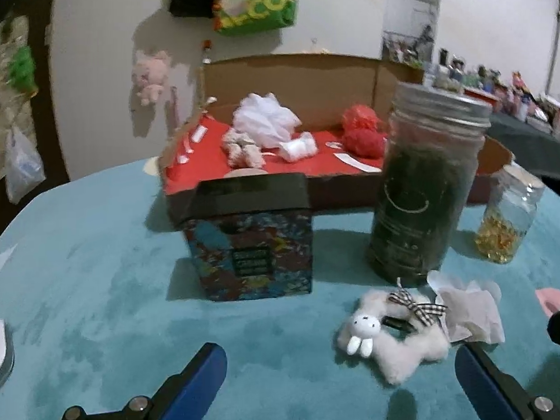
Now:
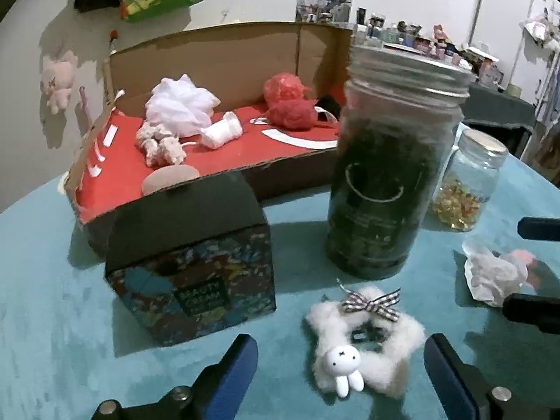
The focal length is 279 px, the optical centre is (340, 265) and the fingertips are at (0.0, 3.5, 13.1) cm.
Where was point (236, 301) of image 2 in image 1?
[278, 273]
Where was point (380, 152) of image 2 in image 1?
[413, 171]
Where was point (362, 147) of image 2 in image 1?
[399, 166]
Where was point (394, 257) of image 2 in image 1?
[421, 268]
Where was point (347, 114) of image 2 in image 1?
[390, 139]
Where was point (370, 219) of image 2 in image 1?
[401, 228]
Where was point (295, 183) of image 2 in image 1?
[353, 201]
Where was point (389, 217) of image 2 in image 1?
[417, 227]
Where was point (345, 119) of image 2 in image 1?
[390, 143]
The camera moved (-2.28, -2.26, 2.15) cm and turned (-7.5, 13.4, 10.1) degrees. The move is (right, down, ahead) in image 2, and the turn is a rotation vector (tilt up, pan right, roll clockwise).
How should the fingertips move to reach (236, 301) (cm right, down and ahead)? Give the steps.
Same point in image 1: (278, 273)
Lens distortion: small
Without the rotation = (278, 273) rotated by (7.5, -13.4, -10.1) degrees = (204, 253)
Shift in y = 253 - 301 = -48 px
Pixels from centre = 253 - 265 = -12 px
Depth = (focal length * move down - pixels from centre * move ahead) / shift = (279 * (-2.26) - (-12) * 2.15) / (-48) = (-630.54 - (-25.8)) / (-48) = -604.74 / (-48) = 12.6 cm
Right of the camera ≈ -5.0 cm
Down from the camera ≈ 1.7 cm
From the fingertips = (right, down, depth) - fingertips = (-5.0, 1.7, 12.6) - (0.0, 3.5, 13.1) = (-5.0, -1.8, -0.5) cm
Between the fingers? maybe
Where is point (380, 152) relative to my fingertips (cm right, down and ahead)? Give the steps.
Same point in image 1: (413, 171)
Lens distortion: small
Without the rotation = (413, 171) rotated by (7.5, -13.4, -10.1) degrees = (327, 125)
Shift in x = 327 - 380 = -53 px
Pixels from centre = 327 - 340 = -13 px
Depth = (focal length * move right - pixels from centre * move ahead) / shift = (279 * (-2.28) - (-13) * 2.15) / (-53) = (-636.12 - (-27.95)) / (-53) = -608.17 / (-53) = 11.5 cm
Right of the camera ≈ 1.8 cm
Down from the camera ≈ -5.0 cm
From the fingertips = (right, down, depth) - fingertips = (1.8, -5.0, 11.5) - (0.0, 3.5, 13.1) = (1.8, -8.5, -1.6) cm
Between the fingers? no
